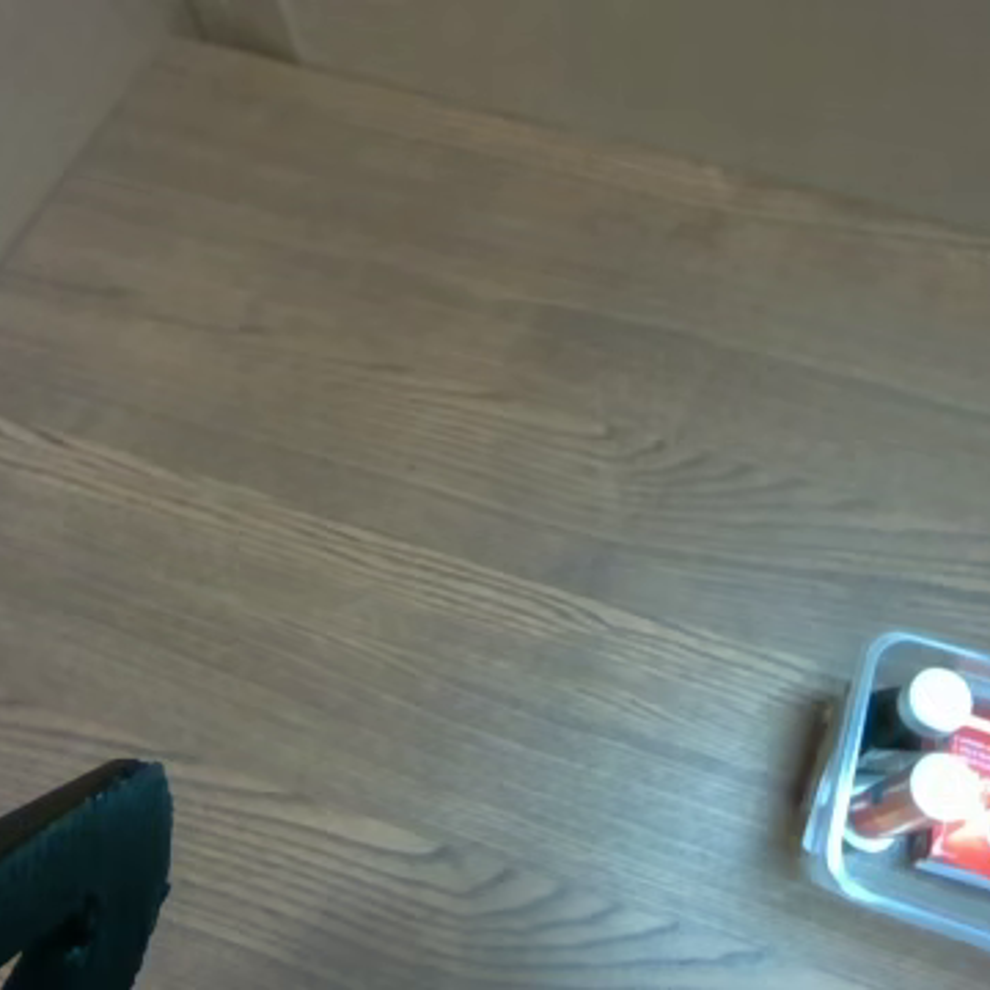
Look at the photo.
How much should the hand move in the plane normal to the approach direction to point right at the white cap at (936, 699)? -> The gripper should go 16.2 centimeters to the right and 19.9 centimeters down.
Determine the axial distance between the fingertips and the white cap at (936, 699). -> Roughly 26.6 centimeters ahead of the tips.
